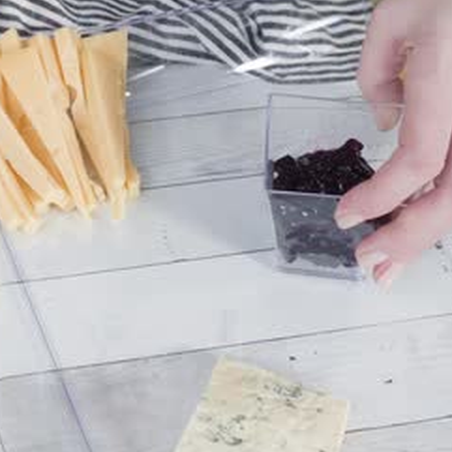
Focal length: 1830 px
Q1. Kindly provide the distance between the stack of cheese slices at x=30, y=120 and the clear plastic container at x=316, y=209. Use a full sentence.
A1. From the stack of cheese slices at x=30, y=120 to the clear plastic container at x=316, y=209 it is 12.5 centimeters.

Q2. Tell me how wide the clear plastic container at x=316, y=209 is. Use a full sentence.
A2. The real width of the clear plastic container at x=316, y=209 is roughly 4.7 centimeters.

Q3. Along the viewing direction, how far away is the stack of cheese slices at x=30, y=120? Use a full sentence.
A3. Measured from the camera, the stack of cheese slices at x=30, y=120 is 75.9 centimeters away.

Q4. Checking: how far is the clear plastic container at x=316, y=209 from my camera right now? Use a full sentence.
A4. The range from the camera to the clear plastic container at x=316, y=209 is 72.0 centimeters.

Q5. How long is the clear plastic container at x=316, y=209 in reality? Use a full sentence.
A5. The true length of the clear plastic container at x=316, y=209, not its pixel size, is 7.3 centimeters.

